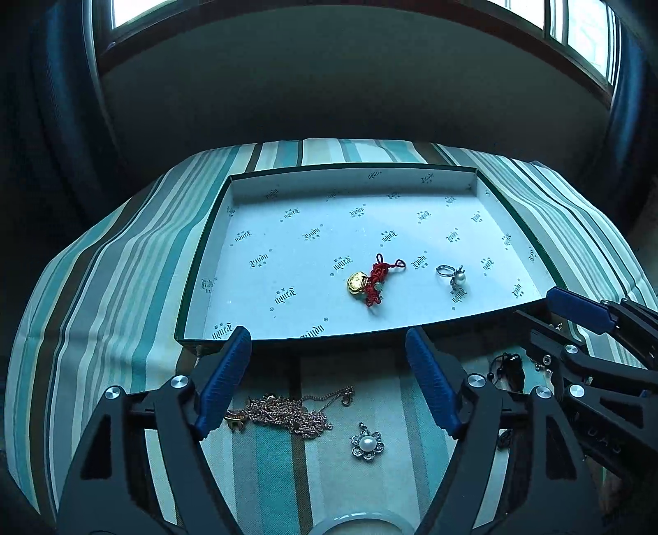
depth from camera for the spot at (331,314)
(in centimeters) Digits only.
20
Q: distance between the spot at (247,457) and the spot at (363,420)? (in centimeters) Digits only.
8
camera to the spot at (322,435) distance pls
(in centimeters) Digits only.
14
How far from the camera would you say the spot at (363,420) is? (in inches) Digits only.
6
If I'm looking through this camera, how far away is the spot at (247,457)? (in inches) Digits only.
5
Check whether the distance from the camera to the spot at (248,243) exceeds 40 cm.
no
